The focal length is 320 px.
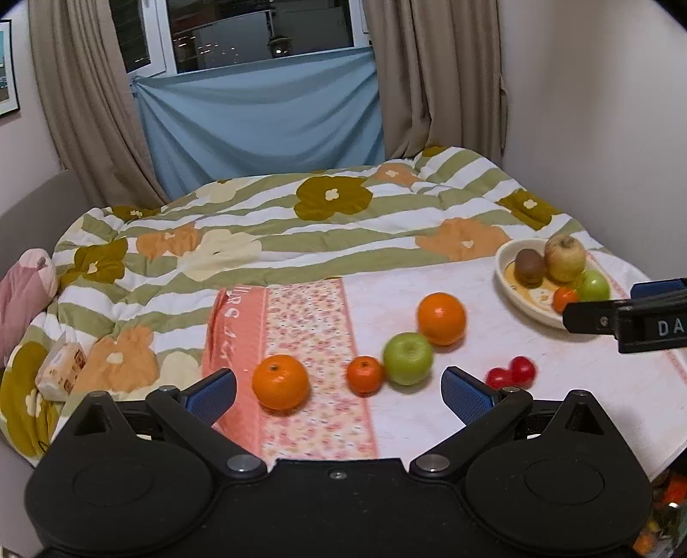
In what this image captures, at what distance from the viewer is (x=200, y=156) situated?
4.497 feet

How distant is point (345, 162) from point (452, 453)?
165.1 centimetres

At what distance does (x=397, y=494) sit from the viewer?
0.053 m

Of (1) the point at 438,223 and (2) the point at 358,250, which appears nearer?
(2) the point at 358,250

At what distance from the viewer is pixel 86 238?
0.914 m

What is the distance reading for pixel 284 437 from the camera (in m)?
0.294

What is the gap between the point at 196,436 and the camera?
7.0 cm

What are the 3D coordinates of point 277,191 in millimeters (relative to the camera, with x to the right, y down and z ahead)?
(-224, -393, 1114)

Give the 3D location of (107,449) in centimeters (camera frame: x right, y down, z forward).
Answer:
(-5.5, 3.6, 5.5)

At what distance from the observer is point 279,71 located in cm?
120.4

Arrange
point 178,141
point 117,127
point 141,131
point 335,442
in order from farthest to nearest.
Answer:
point 178,141
point 141,131
point 117,127
point 335,442

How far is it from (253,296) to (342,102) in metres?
1.307

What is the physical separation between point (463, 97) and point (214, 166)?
4.140 ft

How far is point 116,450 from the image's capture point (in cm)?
5.5

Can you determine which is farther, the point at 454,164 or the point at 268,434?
the point at 454,164

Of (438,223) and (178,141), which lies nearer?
(438,223)

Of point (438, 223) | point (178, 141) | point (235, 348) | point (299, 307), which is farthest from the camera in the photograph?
point (178, 141)

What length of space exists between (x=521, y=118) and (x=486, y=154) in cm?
31.1

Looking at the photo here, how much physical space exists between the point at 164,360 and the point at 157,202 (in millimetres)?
1038

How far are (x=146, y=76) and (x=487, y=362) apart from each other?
171.9 centimetres

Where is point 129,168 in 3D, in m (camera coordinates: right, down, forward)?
(-0.970, -0.600, 1.160)

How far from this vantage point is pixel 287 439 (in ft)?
0.956

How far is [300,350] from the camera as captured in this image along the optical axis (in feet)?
1.244
